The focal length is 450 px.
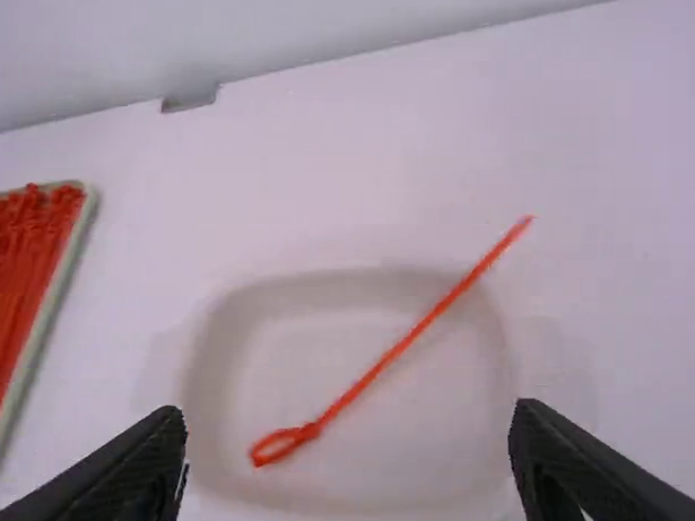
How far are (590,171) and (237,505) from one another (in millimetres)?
317

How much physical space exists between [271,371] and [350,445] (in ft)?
0.231

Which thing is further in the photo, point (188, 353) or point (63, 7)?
point (63, 7)

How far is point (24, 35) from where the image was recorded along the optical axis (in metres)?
0.448

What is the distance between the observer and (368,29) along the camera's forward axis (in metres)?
0.446

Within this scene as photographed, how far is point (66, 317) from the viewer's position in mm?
346

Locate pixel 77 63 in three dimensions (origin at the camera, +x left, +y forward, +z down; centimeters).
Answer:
(29.1, 47.4, -21.2)

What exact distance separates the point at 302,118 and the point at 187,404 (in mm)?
271

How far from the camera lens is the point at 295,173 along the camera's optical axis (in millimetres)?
377

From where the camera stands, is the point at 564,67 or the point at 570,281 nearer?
the point at 570,281

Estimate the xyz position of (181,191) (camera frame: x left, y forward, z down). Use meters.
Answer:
(0.149, 0.397, -0.062)

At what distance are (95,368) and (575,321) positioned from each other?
323mm

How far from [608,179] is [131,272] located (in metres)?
0.366

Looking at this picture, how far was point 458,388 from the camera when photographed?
253 mm

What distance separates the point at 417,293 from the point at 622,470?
0.228 m

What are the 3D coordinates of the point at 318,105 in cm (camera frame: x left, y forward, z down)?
(2.8, 42.1, -14.7)

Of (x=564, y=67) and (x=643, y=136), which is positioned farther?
(x=564, y=67)

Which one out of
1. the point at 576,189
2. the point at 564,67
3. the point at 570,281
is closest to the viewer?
the point at 570,281

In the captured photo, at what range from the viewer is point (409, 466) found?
0.237m

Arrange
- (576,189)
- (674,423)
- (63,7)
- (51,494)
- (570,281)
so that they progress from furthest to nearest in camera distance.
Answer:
(63,7)
(576,189)
(570,281)
(674,423)
(51,494)

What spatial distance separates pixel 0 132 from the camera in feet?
1.788

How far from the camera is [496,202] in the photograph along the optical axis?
317mm

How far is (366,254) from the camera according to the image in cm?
31.8
